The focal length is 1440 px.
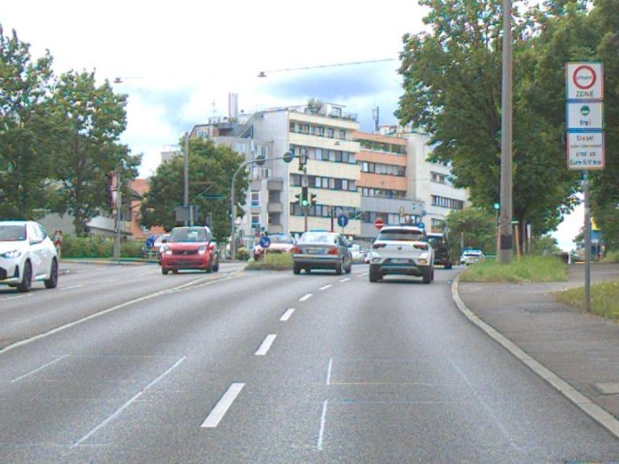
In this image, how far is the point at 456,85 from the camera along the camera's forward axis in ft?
177

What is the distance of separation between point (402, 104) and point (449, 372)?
137ft

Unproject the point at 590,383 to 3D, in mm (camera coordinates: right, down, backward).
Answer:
(2653, 1367, -13510)

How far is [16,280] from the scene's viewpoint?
34502 millimetres

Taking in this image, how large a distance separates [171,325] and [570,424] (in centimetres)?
1103

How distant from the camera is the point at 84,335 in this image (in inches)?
771

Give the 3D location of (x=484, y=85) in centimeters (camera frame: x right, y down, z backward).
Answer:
(668, -533, -5477)

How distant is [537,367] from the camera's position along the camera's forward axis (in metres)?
15.1

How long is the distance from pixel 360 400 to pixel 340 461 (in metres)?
3.41

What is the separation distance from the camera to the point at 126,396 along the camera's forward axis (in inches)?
506

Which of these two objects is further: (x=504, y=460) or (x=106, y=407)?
(x=106, y=407)

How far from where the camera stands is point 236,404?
1231cm

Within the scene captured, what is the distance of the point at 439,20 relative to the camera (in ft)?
175

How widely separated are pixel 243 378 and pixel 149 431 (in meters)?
3.62

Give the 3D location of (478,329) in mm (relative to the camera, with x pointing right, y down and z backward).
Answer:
(2497, 1373, -21119)

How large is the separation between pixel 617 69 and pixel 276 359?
1082 cm

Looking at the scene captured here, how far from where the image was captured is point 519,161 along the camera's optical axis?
5410 centimetres

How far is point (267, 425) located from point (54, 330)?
9884mm

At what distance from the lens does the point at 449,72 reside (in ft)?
182
